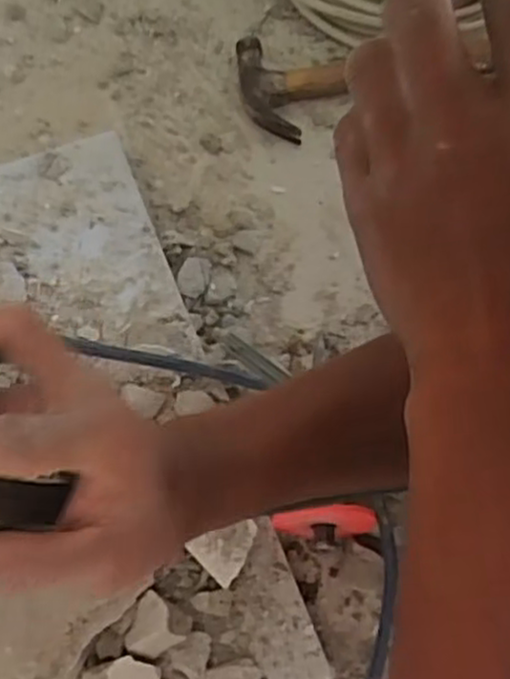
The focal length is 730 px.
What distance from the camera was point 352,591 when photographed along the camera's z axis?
23.37 inches

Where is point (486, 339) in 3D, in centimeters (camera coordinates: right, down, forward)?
(6.8, 0.0, 21.8)

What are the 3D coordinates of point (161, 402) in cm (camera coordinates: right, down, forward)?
(-7.6, 5.0, 60.0)

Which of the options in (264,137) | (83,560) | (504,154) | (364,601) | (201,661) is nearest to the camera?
(504,154)

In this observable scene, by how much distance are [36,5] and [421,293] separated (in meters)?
0.67

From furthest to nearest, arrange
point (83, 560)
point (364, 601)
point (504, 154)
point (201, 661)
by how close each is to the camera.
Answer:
point (364, 601)
point (201, 661)
point (83, 560)
point (504, 154)

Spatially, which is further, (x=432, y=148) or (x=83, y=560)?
(x=83, y=560)

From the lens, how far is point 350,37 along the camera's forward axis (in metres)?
0.72

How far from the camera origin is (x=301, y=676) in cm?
54.7

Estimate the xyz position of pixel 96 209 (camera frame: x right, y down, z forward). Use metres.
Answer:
(-0.142, -0.117, 0.648)

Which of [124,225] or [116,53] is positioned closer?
[124,225]

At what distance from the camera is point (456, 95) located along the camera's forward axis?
0.20 metres

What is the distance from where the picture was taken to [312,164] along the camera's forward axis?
0.70 m

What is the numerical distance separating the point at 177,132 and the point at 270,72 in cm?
10.7

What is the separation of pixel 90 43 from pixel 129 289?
0.28 meters

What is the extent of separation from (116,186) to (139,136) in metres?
0.08

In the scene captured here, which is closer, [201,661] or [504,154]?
[504,154]

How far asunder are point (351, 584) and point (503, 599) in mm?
399

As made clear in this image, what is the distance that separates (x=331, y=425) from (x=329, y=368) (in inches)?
1.36

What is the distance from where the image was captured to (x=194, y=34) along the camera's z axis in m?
0.73

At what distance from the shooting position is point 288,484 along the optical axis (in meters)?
0.35

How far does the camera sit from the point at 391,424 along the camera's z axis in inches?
14.60

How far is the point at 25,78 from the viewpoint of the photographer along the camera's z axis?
72.3 centimetres
